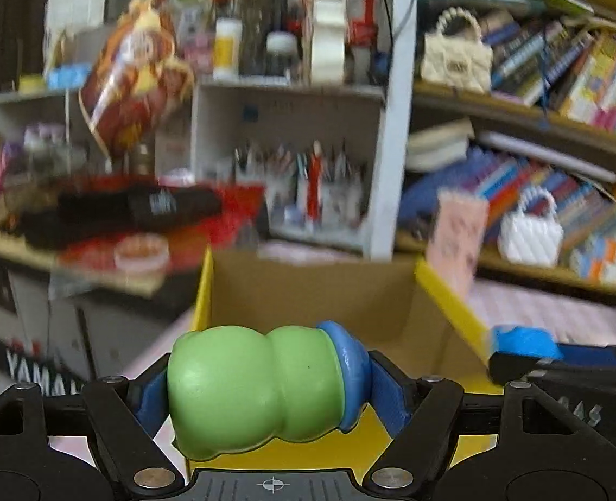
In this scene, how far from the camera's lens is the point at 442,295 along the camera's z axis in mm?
397

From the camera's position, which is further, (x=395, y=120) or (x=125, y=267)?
(x=395, y=120)

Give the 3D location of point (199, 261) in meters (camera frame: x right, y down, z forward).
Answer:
(-0.165, 0.017, 0.606)

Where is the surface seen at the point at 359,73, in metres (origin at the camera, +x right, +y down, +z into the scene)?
(0.109, -0.359, 0.763)

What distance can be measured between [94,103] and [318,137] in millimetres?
545

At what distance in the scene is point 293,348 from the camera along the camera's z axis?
0.426 feet

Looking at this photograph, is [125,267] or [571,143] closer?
[125,267]

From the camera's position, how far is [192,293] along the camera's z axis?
21.56 inches

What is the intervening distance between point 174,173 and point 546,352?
2.812 feet

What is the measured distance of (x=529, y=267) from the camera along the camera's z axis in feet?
2.322

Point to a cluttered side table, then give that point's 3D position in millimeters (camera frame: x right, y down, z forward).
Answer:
[56, 239], at (-436, -21, 610)

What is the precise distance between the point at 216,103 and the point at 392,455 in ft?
3.082

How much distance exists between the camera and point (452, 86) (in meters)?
0.637

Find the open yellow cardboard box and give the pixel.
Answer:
(446,305)

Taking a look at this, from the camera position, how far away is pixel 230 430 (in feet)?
0.365

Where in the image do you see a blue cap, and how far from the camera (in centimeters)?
(354, 376), 12.6 centimeters

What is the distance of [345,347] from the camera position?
0.133 metres

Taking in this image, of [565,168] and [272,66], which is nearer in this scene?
[565,168]

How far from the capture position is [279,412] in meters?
0.118

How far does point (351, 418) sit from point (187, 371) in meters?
0.055
